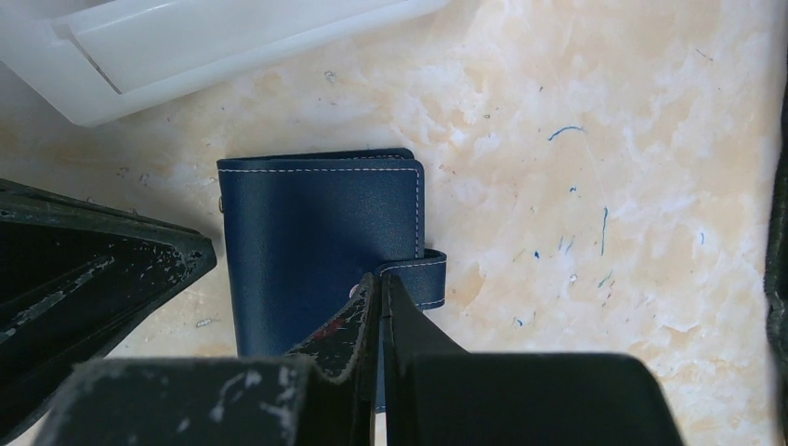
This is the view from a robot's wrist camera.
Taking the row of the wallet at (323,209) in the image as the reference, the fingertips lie below it.
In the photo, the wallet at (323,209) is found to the left of the gripper.
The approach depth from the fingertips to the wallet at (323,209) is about 0.7 inches.
